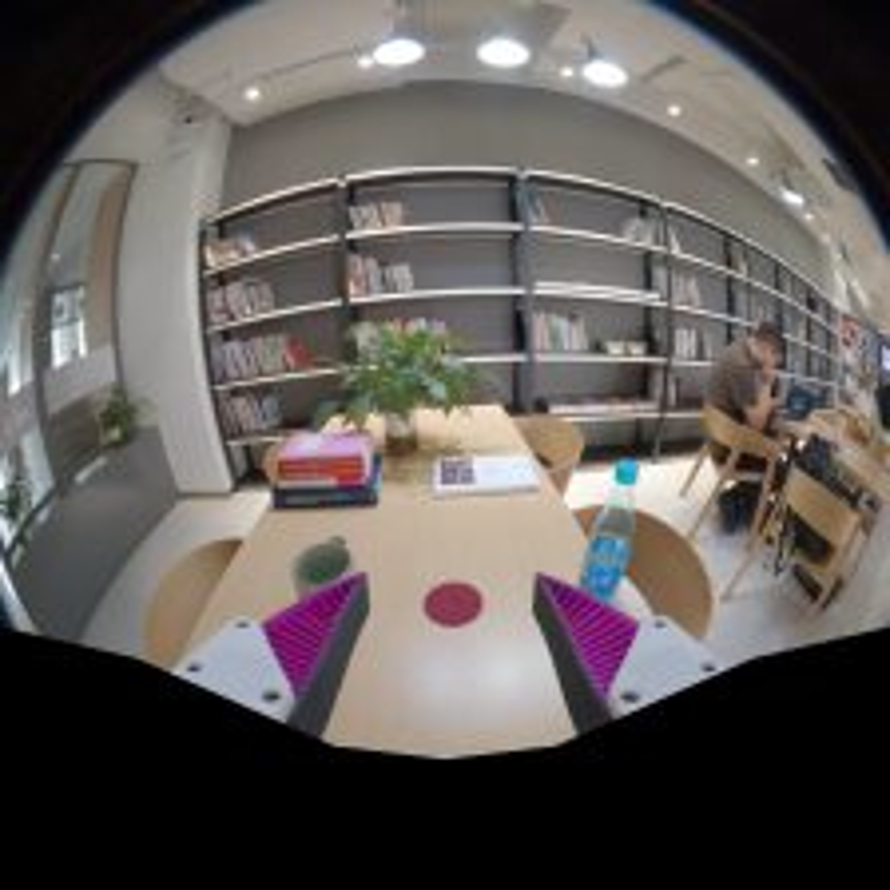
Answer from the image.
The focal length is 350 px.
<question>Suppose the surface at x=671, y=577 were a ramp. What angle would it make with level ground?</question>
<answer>68°</answer>
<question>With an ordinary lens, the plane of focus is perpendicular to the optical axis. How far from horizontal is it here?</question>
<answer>67°</answer>
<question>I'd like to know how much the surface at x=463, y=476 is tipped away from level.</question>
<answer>1°</answer>
